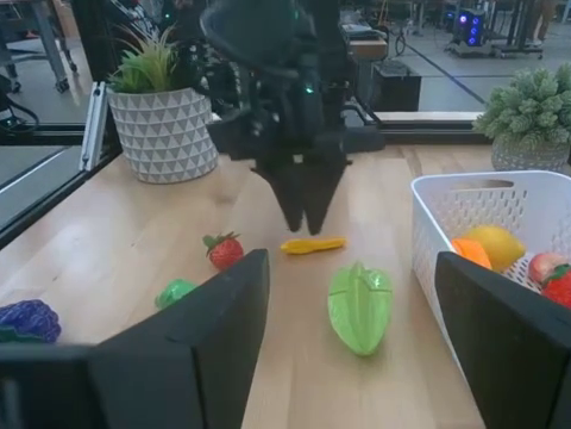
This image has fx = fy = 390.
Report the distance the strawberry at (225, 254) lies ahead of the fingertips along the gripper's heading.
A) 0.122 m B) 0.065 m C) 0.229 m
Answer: C) 0.229 m
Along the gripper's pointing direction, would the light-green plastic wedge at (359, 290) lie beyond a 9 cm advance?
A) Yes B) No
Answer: A) Yes
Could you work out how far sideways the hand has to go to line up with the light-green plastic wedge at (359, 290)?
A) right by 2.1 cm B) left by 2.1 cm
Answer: A) right by 2.1 cm
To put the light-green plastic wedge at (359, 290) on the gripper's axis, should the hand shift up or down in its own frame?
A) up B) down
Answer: B) down
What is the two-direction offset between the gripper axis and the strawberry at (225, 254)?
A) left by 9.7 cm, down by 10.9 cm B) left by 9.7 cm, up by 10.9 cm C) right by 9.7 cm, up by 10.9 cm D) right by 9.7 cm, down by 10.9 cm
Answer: A) left by 9.7 cm, down by 10.9 cm
